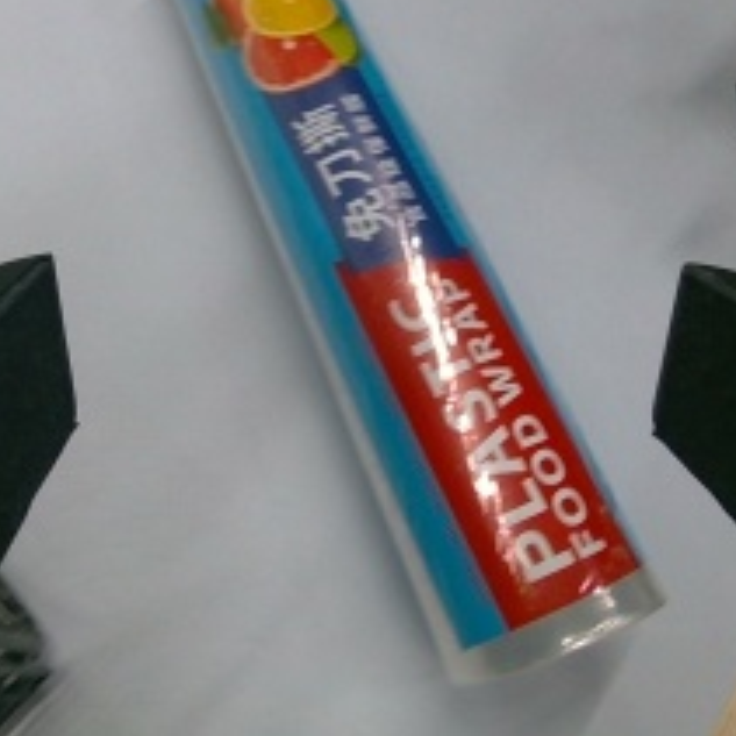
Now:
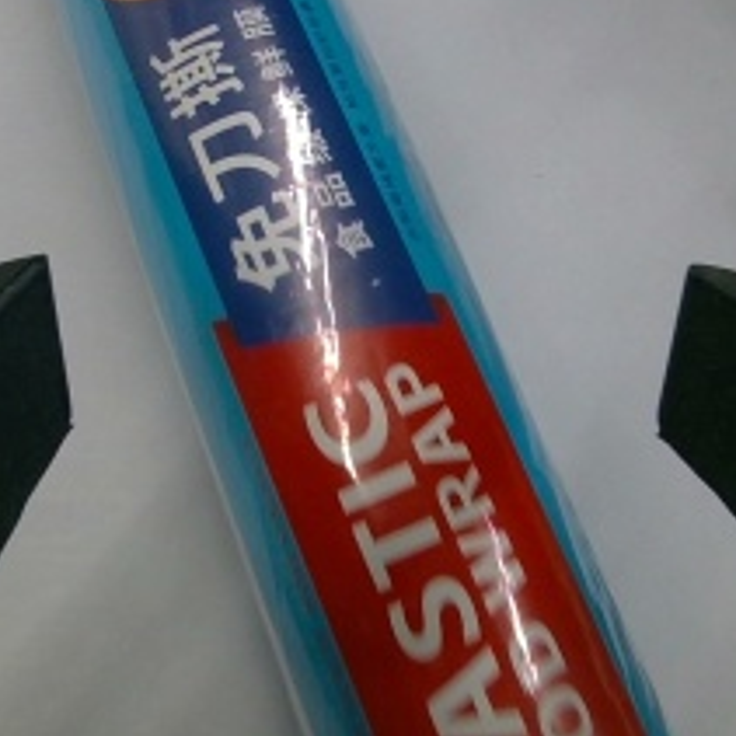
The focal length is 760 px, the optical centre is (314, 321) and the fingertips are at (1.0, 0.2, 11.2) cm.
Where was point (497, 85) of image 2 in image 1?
[498, 157]
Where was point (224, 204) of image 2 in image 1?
[339, 197]
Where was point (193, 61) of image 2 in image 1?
[319, 122]
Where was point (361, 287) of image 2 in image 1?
[420, 239]
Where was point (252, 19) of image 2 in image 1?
[352, 101]
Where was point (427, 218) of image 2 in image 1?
[457, 209]
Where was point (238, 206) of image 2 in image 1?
[348, 198]
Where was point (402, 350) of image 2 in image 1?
[445, 272]
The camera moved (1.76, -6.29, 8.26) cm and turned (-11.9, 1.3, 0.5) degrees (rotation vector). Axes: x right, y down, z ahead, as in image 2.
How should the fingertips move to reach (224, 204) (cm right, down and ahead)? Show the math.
Same point in image 1: (339, 197)
Lens distortion: small
Corrected for the turn = (339, 197) rotated by (11.9, -1.3, -0.5) degrees = (321, 27)
Shift in y = 27 - 204 = -177 px
Pixels from centre = 27 - 321 = -294 px
Depth = (focal length × move down - pixels from centre × move ahead) / shift = (760 × (-6.29) - (-294) × 8.26) / (-177) = (-4780.4 - (-2428.44)) / (-177) = -2351.96 / (-177) = 13.3 cm
Right of the camera = (x - centre x) × depth / focal length = (224 - 314) × 13.3 / 760 = -1.6 cm
Down from the camera = (y - centre y) × depth / focal length = (204 - 321) × 13.3 / 760 = -2.0 cm
Offset = (right, down, depth) - fingertips = (-1.6, -2.0, 13.3) - (1.0, 0.2, 11.2) = (-2.6, -2.2, 2.1) cm
Between the fingers? no
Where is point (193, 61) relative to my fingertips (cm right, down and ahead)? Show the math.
Same point in image 1: (319, 122)
Lens distortion: small
Corrected for the turn = (319, 122) rotated by (11.9, -1.3, -0.5) degrees = (299, -59)
Shift in y = -59 - 61 = -120 px
Pixels from centre = -59 - 321 = -380 px
Depth = (focal length × move down - pixels from centre × move ahead) / shift = (760 × (-6.29) - (-380) × 8.26) / (-120) = (-4780.4 - (-3138.8)) / (-120) = -1641.6 / (-120) = 13.7 cm
Right of the camera = (x - centre x) × depth / focal length = (193 - 314) × 13.7 / 760 = -2.2 cm
Down from the camera = (y - centre y) × depth / focal length = (61 - 321) × 13.7 / 760 = -4.7 cm
Offset = (right, down, depth) - fingertips = (-2.2, -4.7, 13.7) - (1.0, 0.2, 11.2) = (-3.2, -4.9, 2.5) cm
Between the fingers? no
